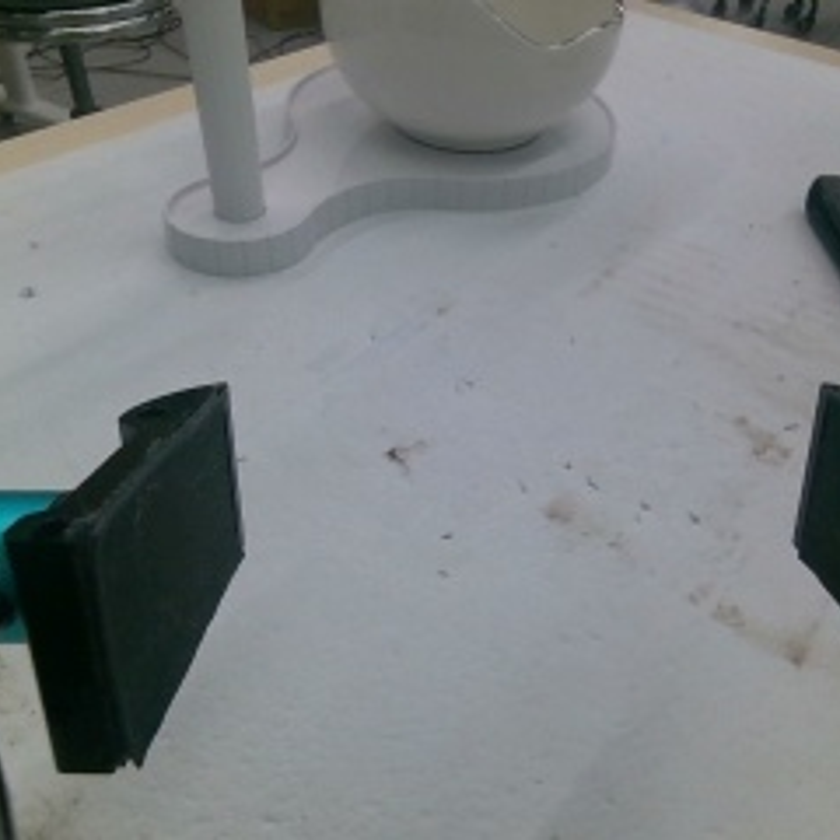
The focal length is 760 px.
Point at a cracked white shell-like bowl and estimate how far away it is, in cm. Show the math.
Position in the image: (474, 71)
Opposite edges: (344, 75), (603, 75)
Span in pixels = 603 - 344 = 259 px
Physical span ≈ 11.3 cm
Distance = focal length × physical span / span in pixels = 760 × 11.3 / 259 = 33.2 cm
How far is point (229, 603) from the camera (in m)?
0.187
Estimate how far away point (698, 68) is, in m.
0.504
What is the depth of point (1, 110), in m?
1.781
